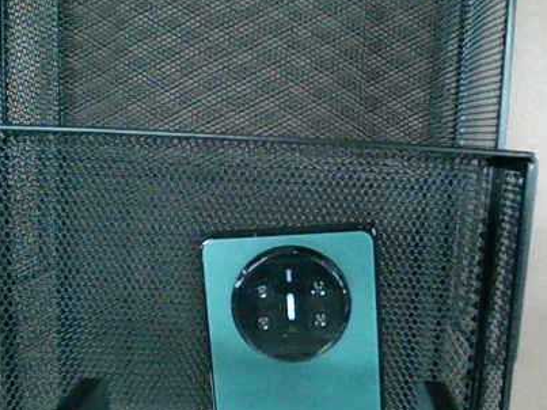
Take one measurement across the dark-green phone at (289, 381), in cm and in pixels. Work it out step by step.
Physical span ≈ 6.8 cm
Opposite edges: (212, 385), (379, 377)
Apparent span = √((379 - 212)² + (385 - 377)²) = 167 px
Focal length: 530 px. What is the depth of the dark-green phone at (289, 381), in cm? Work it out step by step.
Depth = focal length × physical span / apparent span = 530 × 6.8 / 167 = 21.6 cm
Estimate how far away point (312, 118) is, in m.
0.333
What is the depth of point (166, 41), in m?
0.327
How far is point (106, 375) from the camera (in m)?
0.346
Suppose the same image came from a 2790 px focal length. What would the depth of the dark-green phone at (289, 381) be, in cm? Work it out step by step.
Depth = focal length × physical span / apparent span = 2790 × 6.8 / 167 = 113.6 cm
